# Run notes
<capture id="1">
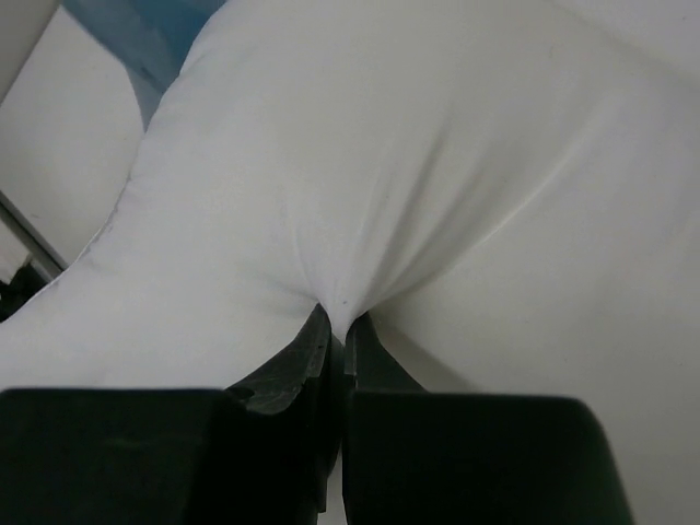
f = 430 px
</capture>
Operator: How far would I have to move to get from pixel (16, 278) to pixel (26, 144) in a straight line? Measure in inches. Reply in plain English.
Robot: 6.8 inches or so.
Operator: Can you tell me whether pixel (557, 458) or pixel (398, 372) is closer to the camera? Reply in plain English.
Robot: Pixel (557, 458), I think.
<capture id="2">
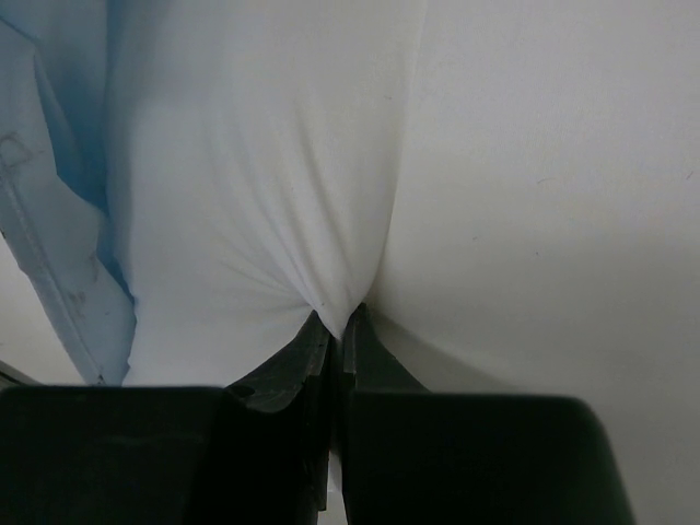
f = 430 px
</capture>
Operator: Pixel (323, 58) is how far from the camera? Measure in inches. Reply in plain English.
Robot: Around 5.9 inches.
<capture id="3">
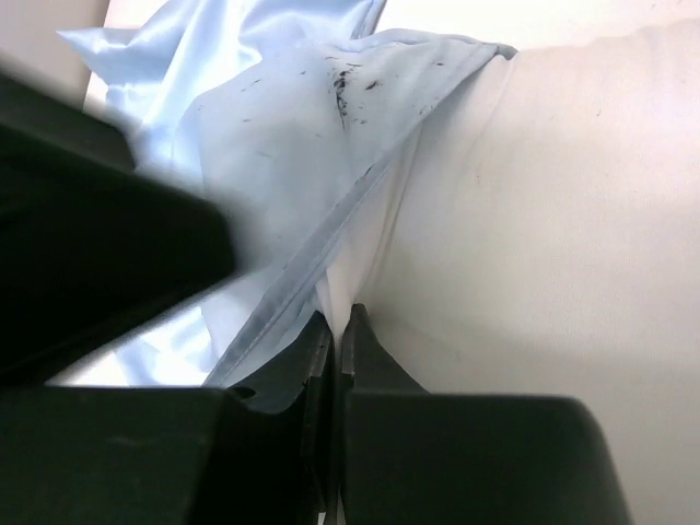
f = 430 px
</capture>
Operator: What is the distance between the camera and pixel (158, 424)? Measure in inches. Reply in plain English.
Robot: I'd say 1.3 inches.
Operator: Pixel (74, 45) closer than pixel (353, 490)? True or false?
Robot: false
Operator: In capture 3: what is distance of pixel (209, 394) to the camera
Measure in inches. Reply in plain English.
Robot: 1.3 inches from the camera.
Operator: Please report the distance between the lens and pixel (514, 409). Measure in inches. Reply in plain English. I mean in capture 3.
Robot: I'd say 1.3 inches.
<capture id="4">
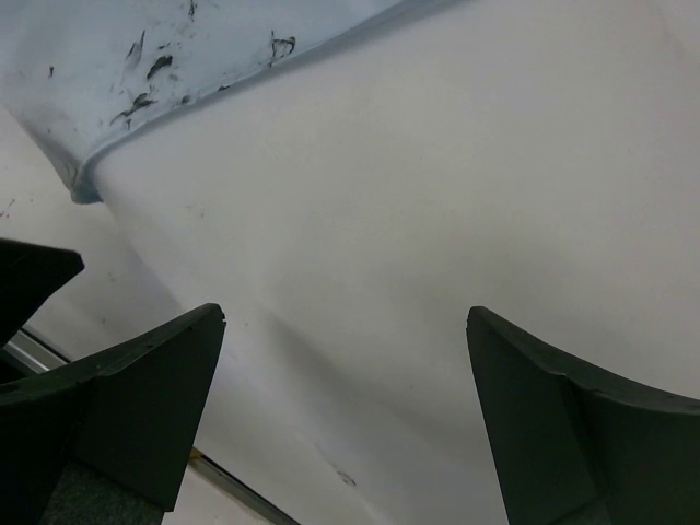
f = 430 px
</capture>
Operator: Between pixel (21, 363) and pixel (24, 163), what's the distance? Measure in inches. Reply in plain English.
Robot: My estimate is 7.1 inches.
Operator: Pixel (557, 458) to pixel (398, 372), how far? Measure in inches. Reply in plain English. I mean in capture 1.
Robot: Somewhere around 2.3 inches.
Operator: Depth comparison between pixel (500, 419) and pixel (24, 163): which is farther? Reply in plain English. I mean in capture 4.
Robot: That would be pixel (24, 163).
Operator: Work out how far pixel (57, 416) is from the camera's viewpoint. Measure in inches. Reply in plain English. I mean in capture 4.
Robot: Depth: 2.7 inches.
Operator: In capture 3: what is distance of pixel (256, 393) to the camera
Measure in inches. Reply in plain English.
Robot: About 2.9 inches from the camera.
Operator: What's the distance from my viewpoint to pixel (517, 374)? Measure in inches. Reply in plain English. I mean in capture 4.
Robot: Somewhere near 4.0 inches.
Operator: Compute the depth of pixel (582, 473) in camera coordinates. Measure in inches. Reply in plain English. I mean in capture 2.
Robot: Depth: 1.2 inches.
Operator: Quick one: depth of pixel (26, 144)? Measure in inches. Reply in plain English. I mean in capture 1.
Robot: Pixel (26, 144) sits about 21.4 inches away.
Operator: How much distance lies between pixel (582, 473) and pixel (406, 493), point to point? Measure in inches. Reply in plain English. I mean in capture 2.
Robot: ~0.5 inches
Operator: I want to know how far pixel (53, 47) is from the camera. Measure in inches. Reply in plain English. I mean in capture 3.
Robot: Approximately 18.7 inches.
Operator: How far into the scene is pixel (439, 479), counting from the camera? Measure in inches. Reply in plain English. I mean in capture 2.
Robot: Its depth is about 1.2 inches.
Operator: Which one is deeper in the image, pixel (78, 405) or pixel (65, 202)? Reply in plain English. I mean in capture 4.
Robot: The farther one is pixel (65, 202).
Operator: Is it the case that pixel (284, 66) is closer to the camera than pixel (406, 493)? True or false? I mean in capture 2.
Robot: false
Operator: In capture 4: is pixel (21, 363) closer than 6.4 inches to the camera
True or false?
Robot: false
